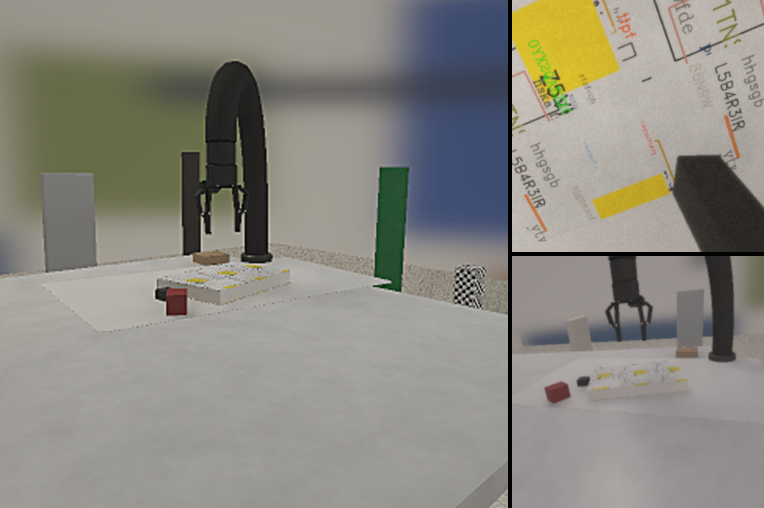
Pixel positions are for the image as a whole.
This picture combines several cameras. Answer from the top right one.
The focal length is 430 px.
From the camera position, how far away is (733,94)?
20.3 cm

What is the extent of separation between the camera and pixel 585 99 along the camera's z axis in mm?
187

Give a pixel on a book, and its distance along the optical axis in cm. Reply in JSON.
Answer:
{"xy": [547, 35], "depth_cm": 16.9}

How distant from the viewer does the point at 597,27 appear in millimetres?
173

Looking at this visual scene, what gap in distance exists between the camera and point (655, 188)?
0.218 meters

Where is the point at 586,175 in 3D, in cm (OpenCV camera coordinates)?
(-2.5, 2.3, 20.5)

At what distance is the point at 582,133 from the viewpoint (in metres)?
0.194

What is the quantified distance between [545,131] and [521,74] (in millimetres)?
29

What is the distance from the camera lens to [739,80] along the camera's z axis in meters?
0.200

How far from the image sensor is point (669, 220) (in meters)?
0.269

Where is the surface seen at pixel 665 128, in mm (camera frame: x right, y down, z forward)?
(11, 1, 203)

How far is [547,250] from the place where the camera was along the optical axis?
0.260m
